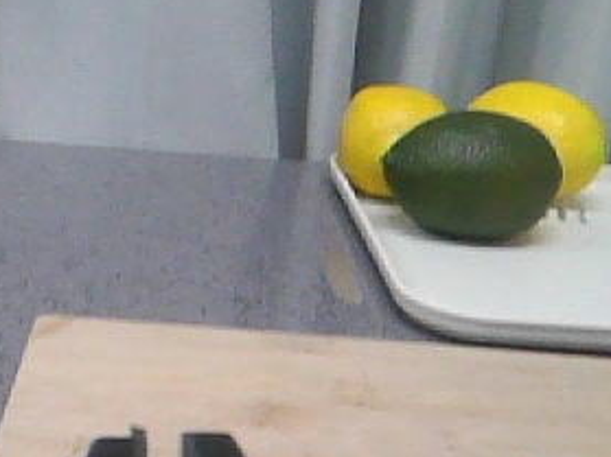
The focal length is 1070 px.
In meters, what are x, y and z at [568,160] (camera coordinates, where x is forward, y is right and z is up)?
(0.622, 0.143, 0.037)

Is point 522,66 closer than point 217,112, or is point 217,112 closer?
point 217,112

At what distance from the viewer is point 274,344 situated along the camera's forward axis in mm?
383

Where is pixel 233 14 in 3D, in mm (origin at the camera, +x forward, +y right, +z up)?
(668, -45, 133)

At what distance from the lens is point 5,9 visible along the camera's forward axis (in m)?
0.642

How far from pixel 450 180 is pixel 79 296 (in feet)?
0.652

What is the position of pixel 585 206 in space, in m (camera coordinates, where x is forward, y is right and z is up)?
(0.663, 0.163, 0.012)

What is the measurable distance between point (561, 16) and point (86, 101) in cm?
31.1

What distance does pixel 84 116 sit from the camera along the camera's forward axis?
2.212ft

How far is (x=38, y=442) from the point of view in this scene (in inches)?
11.73

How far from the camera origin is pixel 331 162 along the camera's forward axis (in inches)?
25.47

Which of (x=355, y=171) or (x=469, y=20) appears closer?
(x=355, y=171)

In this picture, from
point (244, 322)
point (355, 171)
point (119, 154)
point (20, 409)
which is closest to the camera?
point (20, 409)

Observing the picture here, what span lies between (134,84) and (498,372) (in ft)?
1.193

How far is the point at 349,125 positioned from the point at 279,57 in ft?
0.314

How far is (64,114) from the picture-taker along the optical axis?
0.671 metres

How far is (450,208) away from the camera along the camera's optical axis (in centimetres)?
54.9

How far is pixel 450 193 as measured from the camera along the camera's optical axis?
21.46 inches

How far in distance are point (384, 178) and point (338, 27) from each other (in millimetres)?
135

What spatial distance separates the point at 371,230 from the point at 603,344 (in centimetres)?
12.6

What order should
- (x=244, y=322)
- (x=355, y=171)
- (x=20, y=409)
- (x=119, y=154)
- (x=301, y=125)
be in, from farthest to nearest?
(x=301, y=125)
(x=119, y=154)
(x=355, y=171)
(x=244, y=322)
(x=20, y=409)

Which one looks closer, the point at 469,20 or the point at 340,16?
the point at 340,16

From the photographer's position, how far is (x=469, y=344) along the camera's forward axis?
0.449 m
